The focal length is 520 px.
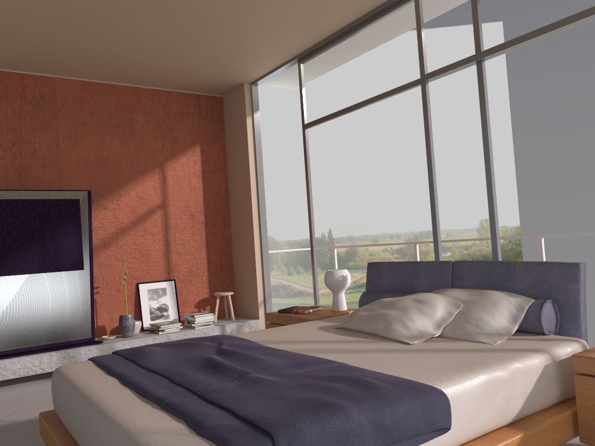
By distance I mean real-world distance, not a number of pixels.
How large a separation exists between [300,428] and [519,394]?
1144 mm

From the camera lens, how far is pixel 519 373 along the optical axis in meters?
2.23

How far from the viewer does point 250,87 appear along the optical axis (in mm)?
6350

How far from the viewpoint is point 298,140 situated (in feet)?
76.5

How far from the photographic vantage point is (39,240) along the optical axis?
5037 millimetres

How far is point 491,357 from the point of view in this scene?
2.32 meters

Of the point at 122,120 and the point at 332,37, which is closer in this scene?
the point at 332,37

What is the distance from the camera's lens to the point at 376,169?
22988mm

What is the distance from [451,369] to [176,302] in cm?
451

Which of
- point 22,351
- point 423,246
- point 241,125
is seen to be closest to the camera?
point 22,351

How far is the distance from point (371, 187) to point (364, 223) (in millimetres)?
1658

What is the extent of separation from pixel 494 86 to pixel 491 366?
2292 cm

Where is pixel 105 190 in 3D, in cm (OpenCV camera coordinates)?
(-218, -37, 584)

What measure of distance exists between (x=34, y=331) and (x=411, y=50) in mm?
21521

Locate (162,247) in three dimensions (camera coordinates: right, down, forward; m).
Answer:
(-1.61, 0.29, 6.17)

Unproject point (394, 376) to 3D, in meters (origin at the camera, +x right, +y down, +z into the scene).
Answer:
(0.39, 0.62, 2.09)

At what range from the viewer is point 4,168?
17.3 feet

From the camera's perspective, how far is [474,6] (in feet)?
12.3

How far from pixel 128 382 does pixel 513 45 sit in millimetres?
3146

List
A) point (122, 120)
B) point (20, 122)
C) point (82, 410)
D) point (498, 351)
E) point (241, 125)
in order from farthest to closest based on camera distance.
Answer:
1. point (241, 125)
2. point (122, 120)
3. point (20, 122)
4. point (498, 351)
5. point (82, 410)

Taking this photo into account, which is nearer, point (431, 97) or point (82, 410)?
point (82, 410)

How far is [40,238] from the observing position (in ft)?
16.6

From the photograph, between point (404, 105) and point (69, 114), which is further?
point (404, 105)
